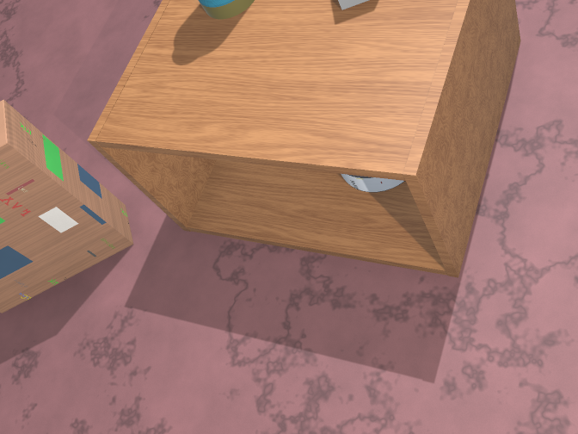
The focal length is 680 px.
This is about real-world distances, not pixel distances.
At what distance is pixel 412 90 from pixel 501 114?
0.663 ft

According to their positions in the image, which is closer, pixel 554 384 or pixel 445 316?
pixel 554 384

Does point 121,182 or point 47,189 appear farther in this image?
point 121,182

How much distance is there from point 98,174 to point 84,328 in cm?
20.2

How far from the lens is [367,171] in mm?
479

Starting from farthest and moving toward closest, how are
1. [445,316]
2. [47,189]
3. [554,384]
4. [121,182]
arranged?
[121,182]
[47,189]
[445,316]
[554,384]

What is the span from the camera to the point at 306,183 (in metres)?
0.697

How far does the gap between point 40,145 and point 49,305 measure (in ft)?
0.643

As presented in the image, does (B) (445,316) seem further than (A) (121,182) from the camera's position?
No

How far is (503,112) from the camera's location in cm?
66.0

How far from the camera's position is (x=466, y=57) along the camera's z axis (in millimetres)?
529

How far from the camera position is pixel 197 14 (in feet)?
2.083

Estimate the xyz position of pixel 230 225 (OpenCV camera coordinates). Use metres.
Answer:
(-0.060, 0.008, 0.709)

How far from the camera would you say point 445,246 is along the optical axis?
547mm

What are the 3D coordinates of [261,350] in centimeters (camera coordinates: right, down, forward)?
(-2.5, 12.4, 63.5)

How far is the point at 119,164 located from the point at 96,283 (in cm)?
17.8

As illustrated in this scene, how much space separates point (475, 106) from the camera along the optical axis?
1.871 feet

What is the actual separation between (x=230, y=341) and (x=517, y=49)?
1.344 ft

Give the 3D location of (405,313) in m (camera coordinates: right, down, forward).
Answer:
(0.103, 0.086, 0.598)

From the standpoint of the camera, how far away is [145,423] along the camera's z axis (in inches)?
25.35

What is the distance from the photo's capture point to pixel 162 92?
0.599m

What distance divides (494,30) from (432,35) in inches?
4.44

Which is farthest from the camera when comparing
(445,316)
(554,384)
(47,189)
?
(47,189)
